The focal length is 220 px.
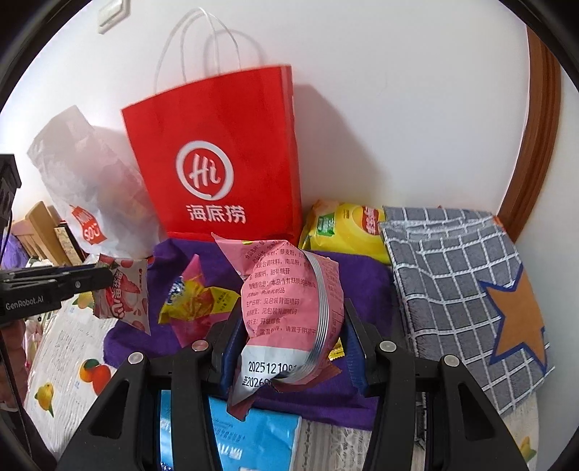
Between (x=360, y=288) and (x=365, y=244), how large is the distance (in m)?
0.073

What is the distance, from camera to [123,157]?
29.1cm

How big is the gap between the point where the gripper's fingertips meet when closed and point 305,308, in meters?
0.049

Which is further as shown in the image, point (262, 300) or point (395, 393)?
point (262, 300)

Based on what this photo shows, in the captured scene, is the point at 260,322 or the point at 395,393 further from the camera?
the point at 260,322

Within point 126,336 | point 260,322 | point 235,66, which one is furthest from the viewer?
point 235,66

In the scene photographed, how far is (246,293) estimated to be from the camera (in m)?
0.089

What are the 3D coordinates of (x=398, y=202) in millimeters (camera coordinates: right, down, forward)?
(194, -81, 375)

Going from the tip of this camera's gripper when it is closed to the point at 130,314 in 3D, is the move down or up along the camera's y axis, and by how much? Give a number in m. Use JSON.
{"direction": "down", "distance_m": 0.023}

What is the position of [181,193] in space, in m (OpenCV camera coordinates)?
(-0.160, -0.074, 0.281)

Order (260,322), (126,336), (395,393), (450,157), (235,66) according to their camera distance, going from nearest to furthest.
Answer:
(395,393), (260,322), (126,336), (235,66), (450,157)

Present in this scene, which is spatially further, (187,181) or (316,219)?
(316,219)

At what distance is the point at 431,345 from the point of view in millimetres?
177

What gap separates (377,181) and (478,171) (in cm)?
22.0

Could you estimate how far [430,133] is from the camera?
28.0 centimetres

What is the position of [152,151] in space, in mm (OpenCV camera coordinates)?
(-189, -126, 234)

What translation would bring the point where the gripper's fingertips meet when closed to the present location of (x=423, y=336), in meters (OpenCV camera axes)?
(0.129, 0.054, 0.055)

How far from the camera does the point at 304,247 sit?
1.052 feet

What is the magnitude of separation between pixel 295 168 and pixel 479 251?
1.026 ft

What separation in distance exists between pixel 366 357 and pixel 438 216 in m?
0.331

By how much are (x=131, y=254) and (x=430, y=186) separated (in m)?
0.569

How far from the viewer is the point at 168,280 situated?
30.9cm

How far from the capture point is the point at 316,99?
0.900ft

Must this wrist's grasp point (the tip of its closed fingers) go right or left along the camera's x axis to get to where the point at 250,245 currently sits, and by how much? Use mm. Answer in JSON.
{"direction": "left", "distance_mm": 19}

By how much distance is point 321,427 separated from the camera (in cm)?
16.8

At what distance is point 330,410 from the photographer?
0.156m

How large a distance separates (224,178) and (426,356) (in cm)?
30.0
